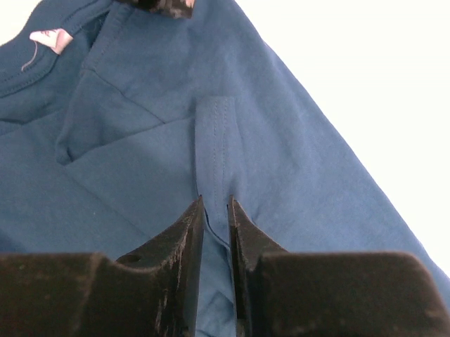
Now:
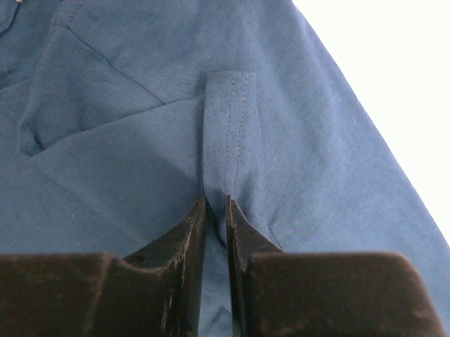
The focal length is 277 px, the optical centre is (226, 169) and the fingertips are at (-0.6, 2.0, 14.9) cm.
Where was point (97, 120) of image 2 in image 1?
[113, 136]
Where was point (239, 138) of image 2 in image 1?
[223, 147]
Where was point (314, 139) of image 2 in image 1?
[288, 147]
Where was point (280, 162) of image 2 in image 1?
[260, 167]
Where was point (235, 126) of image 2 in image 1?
[219, 138]
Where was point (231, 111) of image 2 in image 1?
[216, 127]
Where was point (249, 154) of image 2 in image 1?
[233, 160]
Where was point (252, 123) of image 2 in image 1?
[233, 135]
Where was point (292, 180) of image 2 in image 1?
[271, 181]
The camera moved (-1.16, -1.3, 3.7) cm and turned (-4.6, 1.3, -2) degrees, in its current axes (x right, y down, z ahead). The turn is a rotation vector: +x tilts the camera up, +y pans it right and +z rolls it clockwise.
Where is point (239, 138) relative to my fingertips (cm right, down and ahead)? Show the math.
Match in image 1: (223, 147)
Lens distortion: small
Without the rotation = (223, 147) rotated by (4.6, -1.3, 2) degrees = (218, 124)
Disparity in x = 218 - 239 = -21 px
Pixels from centre = 218 - 226 = -8 px
Depth = (focal length × move right - pixels from centre × move ahead) / disparity = (277 × (-1.16) - (-8) × 3.7) / (-21) = (-321.32 - (-29.6)) / (-21) = -291.72 / (-21) = 13.9 cm
Right of the camera = (x - centre x) × depth / focal length = (239 - 226) × 13.9 / 277 = 0.7 cm
Down from the camera = (y - centre y) × depth / focal length = (138 - 169) × 13.9 / 277 = -1.6 cm
Offset = (right, down, depth) - fingertips = (0.7, -1.6, 13.9) - (-0.6, 2.0, 14.9) = (1.3, -3.6, -1.0) cm
Between the fingers? no
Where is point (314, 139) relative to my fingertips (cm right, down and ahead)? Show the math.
Match in image 1: (288, 147)
Lens distortion: small
Without the rotation = (288, 147) rotated by (4.6, -1.3, 2) degrees = (283, 127)
Disparity in x = 283 - 314 = -31 px
Pixels from centre = 283 - 226 = 57 px
Depth = (focal length × move right - pixels from centre × move ahead) / disparity = (277 × (-1.16) - 57 × 3.7) / (-31) = (-321.32 - 210.9) / (-31) = -532.22 / (-31) = 17.2 cm
Right of the camera = (x - centre x) × depth / focal length = (314 - 226) × 17.2 / 277 = 5.5 cm
Down from the camera = (y - centre y) × depth / focal length = (139 - 169) × 17.2 / 277 = -1.9 cm
Offset = (right, down, depth) - fingertips = (5.5, -1.9, 17.2) - (-0.6, 2.0, 14.9) = (6.1, -3.9, 2.3) cm
Between the fingers? no
